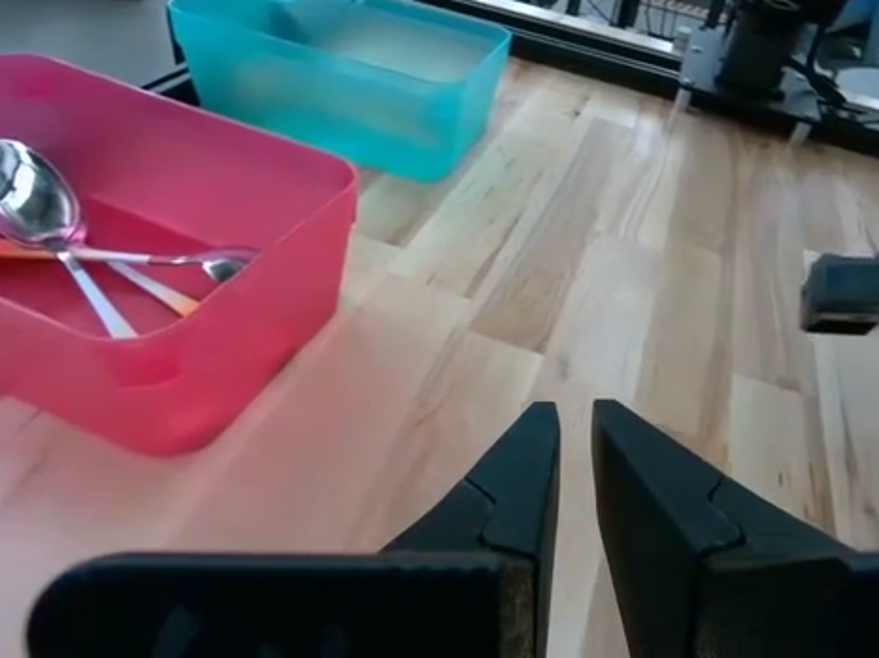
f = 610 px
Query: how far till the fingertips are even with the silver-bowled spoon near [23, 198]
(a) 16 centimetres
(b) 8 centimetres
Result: (a) 16 centimetres
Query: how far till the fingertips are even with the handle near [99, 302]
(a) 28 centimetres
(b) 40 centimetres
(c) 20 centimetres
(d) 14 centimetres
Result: (d) 14 centimetres
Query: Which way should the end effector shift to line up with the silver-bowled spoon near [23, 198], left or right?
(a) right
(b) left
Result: (b) left
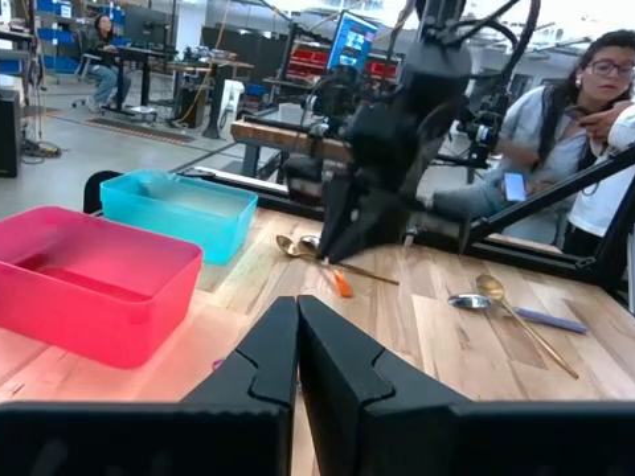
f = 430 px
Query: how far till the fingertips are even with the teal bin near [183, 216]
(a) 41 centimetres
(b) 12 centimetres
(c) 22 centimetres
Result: (a) 41 centimetres
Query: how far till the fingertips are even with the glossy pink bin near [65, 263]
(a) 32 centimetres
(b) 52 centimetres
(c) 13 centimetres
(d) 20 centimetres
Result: (a) 32 centimetres
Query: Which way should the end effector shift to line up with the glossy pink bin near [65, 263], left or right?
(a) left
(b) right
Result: (a) left
